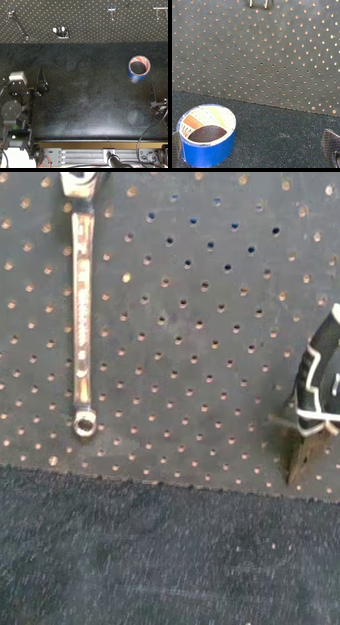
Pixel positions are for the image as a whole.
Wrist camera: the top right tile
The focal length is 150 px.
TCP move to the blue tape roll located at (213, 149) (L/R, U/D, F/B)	left by 5.6 cm, down by 10.5 cm, forward by 7.1 cm
